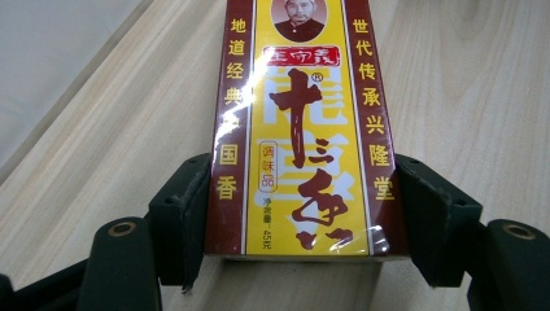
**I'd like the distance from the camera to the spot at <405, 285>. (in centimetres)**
about 9.7 cm

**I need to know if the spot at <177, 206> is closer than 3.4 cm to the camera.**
no

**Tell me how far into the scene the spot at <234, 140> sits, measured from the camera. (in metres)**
about 0.082 m

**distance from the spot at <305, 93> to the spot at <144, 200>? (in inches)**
about 2.9 in

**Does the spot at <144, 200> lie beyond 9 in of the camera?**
no

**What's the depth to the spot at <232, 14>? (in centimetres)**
about 9.9 cm

